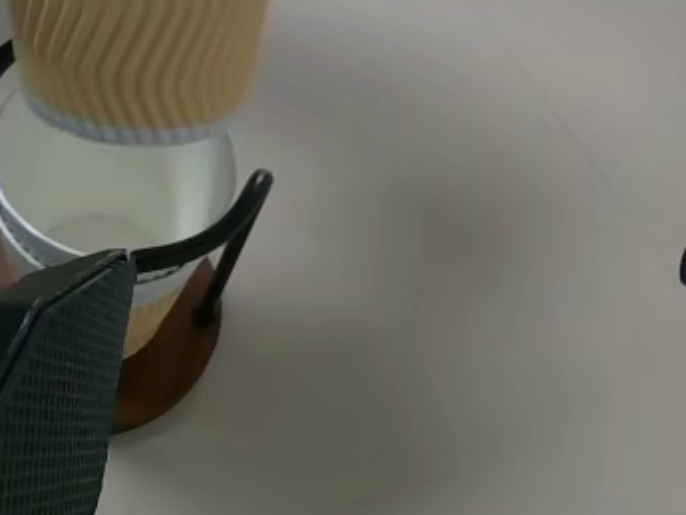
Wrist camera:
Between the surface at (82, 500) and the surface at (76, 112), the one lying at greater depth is the surface at (76, 112).
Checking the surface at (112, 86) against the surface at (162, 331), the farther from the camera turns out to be the surface at (162, 331).
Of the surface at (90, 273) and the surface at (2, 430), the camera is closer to the surface at (2, 430).
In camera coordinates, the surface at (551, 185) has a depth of 467 millimetres.
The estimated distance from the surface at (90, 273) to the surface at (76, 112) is 91 millimetres.
